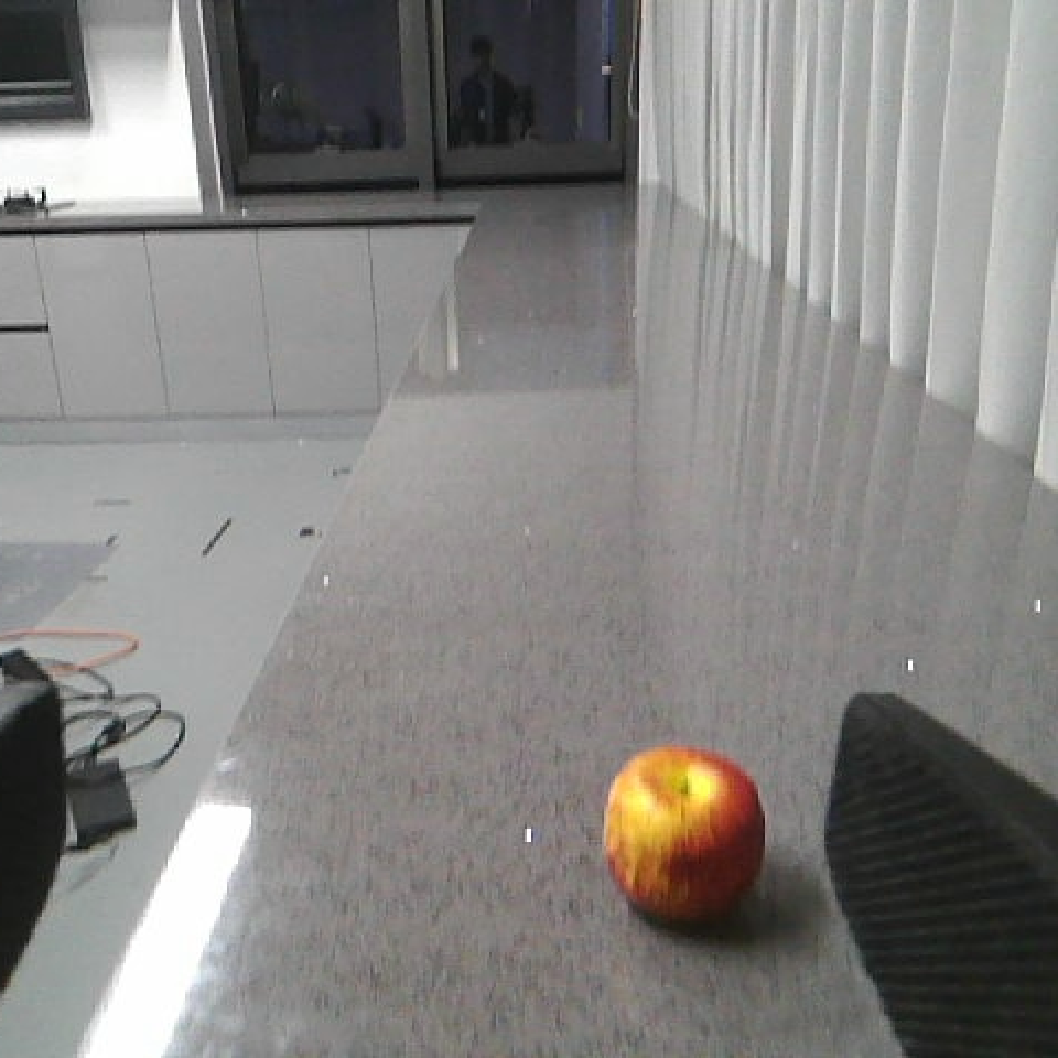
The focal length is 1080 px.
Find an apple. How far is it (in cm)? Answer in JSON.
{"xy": [684, 825], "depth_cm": 47.1}
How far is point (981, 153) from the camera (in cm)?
117.7
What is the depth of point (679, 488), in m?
1.030
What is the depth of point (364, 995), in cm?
46.5
